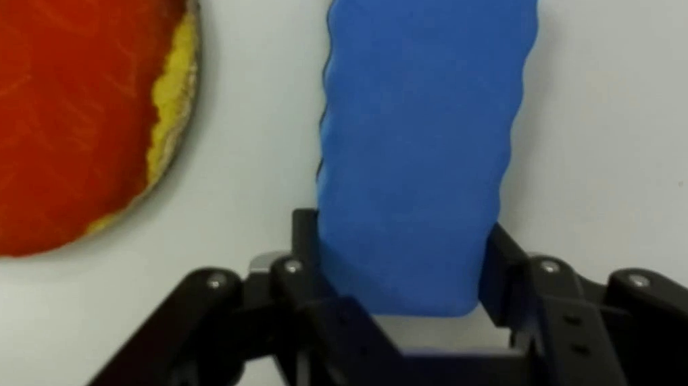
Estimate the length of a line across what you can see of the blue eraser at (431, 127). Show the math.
Physical size ≈ 5.2 cm
Opposite edges: (323, 119), (510, 133)
Apparent size = √((510 − 323)² + (133 − 119)²) = 188 px
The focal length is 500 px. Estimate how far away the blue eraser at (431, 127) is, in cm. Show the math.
Depth = focal length × physical size / apparent size = 500 × 5.2 / 188 = 13.8 cm
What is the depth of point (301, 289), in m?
0.11
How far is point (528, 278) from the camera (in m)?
0.12
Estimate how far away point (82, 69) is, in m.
0.14
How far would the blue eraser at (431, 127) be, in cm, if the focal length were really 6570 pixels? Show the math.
Depth = focal length × physical size / apparent size = 6570 × 5.2 / 188 = 181.7 cm
